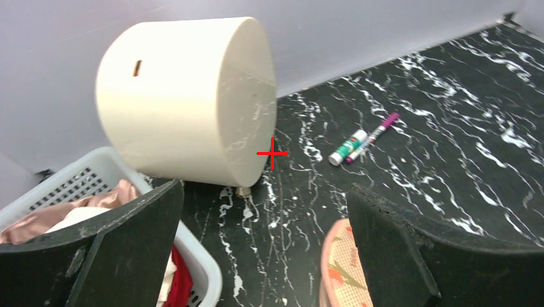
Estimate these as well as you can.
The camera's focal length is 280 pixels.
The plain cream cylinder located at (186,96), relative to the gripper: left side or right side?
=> left
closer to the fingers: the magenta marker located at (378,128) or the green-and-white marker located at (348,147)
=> green-and-white marker
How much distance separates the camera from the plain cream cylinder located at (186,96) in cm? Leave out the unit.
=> 30
